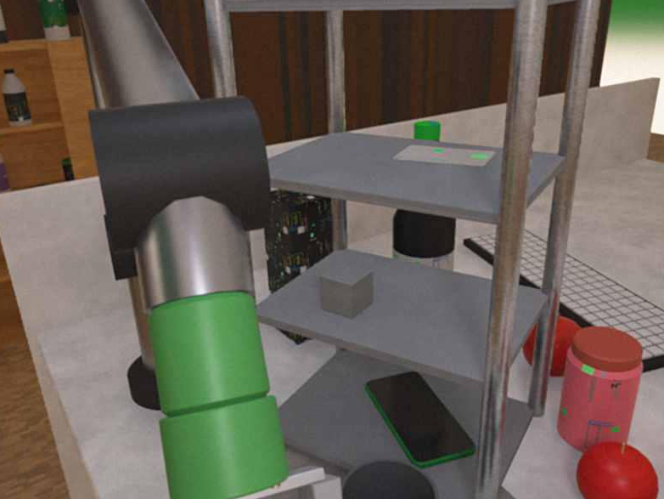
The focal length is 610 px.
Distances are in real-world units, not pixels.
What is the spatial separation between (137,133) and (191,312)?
0.286ft

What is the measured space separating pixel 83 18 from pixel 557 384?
2.087ft

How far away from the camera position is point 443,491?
22.44 inches

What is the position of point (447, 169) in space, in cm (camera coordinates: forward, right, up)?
(53.4, 10.2, 7.0)

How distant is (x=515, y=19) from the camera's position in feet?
1.22

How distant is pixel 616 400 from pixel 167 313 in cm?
47.7

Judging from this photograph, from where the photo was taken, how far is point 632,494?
0.52 metres

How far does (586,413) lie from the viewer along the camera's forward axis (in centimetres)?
60.0

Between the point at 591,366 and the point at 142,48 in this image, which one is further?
the point at 591,366

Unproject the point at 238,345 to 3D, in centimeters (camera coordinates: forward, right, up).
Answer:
(28.3, -4.4, -4.5)

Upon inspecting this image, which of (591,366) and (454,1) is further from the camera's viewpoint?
(591,366)

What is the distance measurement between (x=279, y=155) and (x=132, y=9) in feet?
0.64

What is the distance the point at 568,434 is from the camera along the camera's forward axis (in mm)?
625

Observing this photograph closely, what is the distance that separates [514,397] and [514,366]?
0.06 m

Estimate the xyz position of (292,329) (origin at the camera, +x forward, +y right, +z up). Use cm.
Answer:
(58.0, -3.8, -7.7)

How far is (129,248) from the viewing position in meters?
0.30

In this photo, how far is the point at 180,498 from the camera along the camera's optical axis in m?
0.27

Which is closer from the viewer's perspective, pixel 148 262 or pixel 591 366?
pixel 148 262

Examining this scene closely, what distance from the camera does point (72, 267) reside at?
2.871 ft

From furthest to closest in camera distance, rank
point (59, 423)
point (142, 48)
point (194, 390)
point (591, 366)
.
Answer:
point (59, 423) > point (591, 366) > point (142, 48) > point (194, 390)

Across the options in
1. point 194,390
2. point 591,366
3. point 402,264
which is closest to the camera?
point 194,390

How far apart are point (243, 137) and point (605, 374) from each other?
17.69 inches

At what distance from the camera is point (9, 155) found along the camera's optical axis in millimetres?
2168
